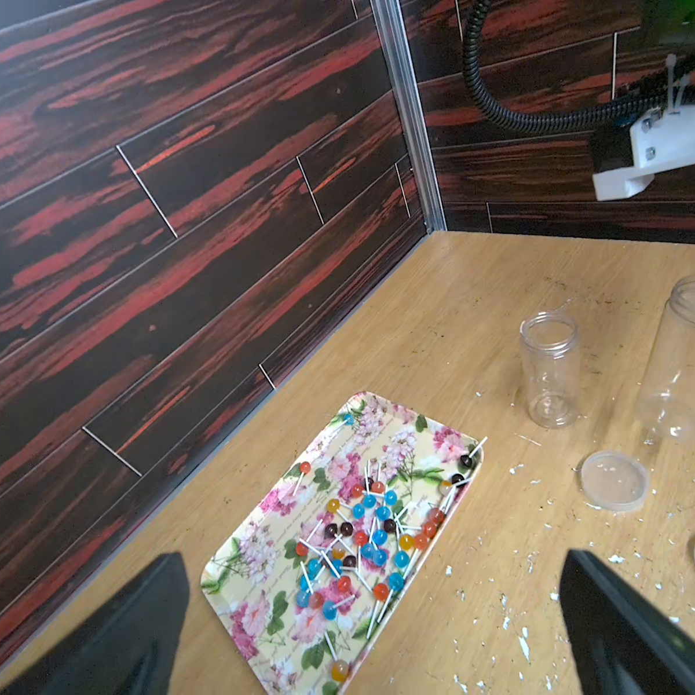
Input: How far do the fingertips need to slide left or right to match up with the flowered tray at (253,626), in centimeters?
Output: left 11.3
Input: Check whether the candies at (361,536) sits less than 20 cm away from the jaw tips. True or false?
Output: False
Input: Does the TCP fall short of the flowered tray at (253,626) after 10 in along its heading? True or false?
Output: False
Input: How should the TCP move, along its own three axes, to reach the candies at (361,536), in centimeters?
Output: left 0.5; down 26.2; forward 22.4
